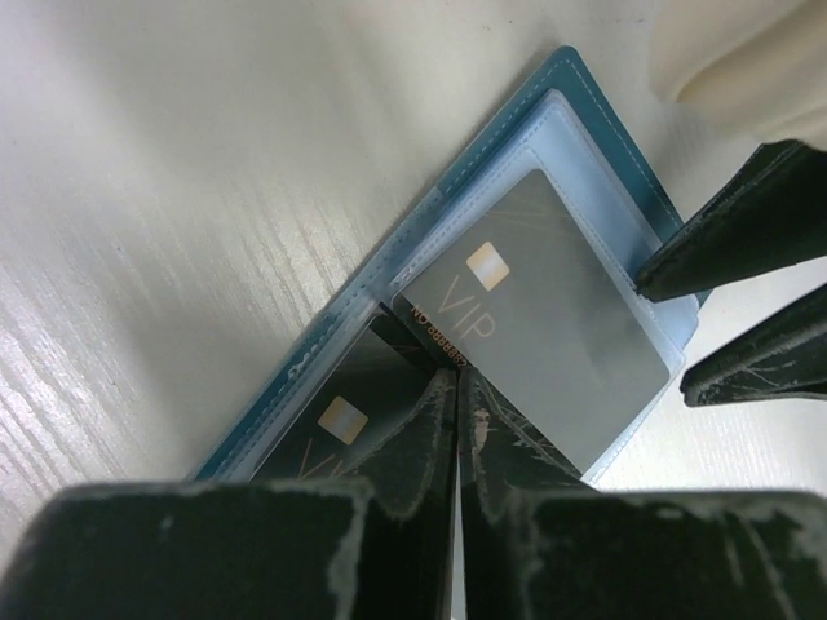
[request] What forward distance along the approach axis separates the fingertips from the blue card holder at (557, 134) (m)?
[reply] 0.058 metres.
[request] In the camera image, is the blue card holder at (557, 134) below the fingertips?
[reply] No.
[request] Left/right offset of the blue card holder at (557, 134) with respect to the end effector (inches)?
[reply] Right by 1.1 inches.
